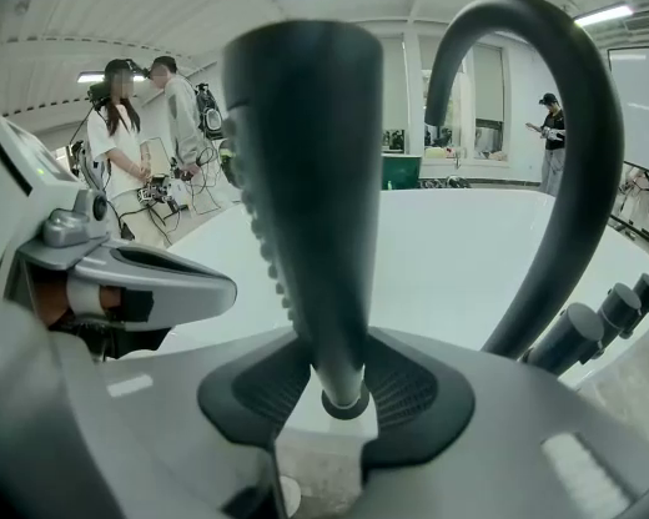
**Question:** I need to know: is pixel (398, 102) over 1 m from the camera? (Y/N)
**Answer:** Y

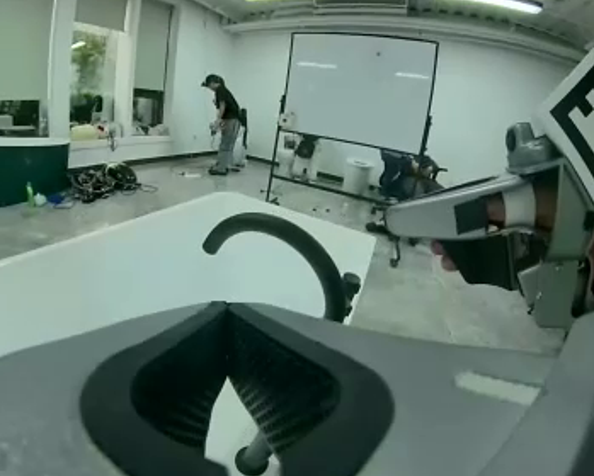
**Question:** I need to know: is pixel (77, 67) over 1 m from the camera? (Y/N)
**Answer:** Y

